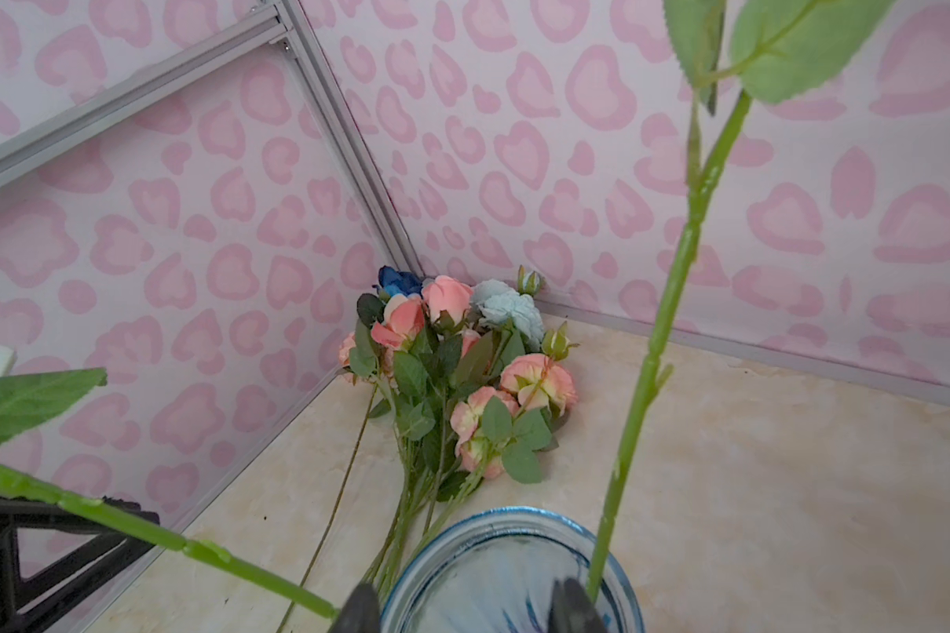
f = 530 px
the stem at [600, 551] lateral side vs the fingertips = right
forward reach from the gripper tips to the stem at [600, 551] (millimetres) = 64
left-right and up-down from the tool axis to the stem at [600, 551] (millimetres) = right by 49 / down by 62
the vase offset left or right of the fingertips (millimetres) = right by 5
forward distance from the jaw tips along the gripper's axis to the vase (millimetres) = 84
